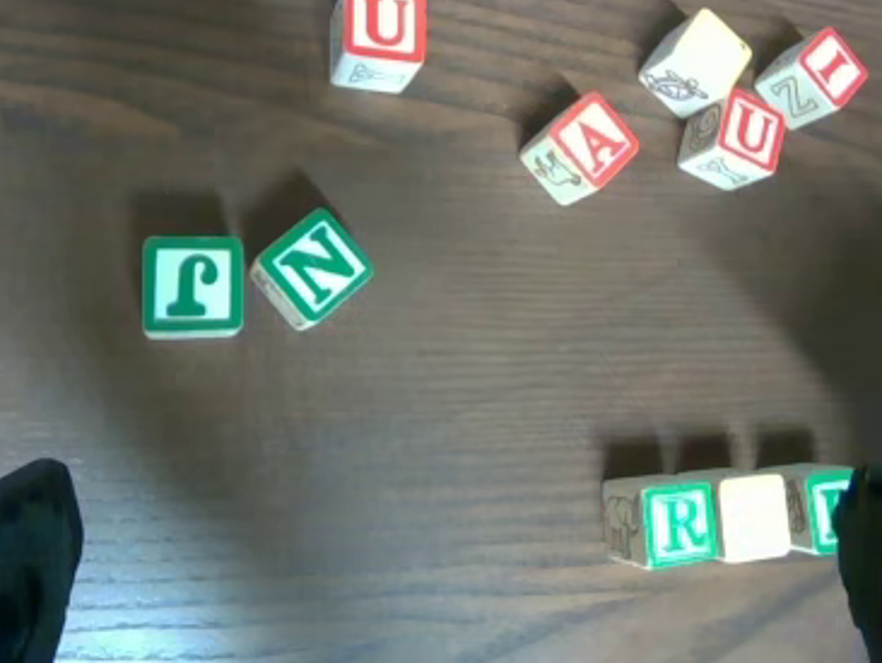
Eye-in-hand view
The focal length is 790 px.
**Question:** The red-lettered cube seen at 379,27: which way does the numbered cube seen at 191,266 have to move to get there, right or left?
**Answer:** right

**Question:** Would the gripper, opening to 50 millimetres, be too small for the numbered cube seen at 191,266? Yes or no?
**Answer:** No

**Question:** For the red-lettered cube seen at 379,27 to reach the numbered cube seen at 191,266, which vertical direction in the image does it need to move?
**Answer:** down

